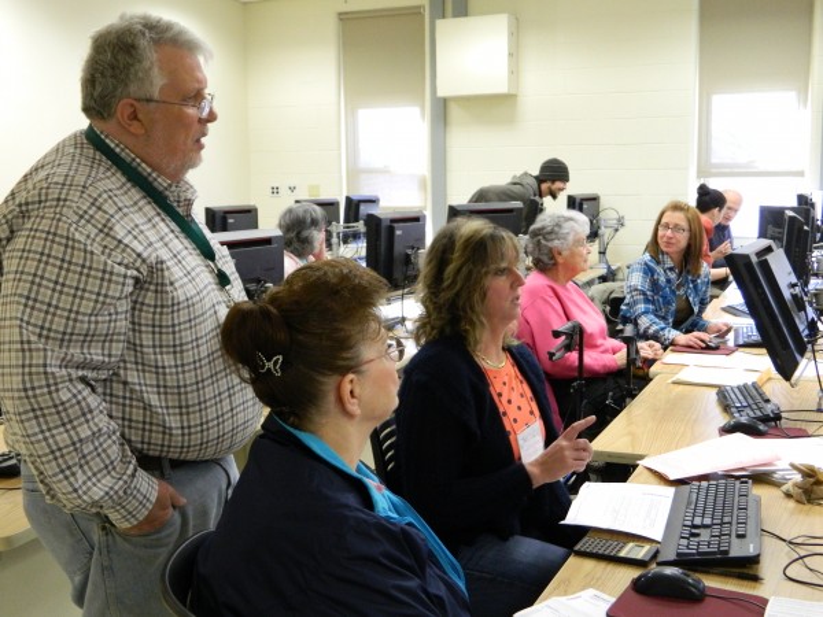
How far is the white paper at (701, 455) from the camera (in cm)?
213.3
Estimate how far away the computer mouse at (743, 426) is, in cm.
236.9
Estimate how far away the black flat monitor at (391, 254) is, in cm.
439.5
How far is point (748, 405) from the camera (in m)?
2.641
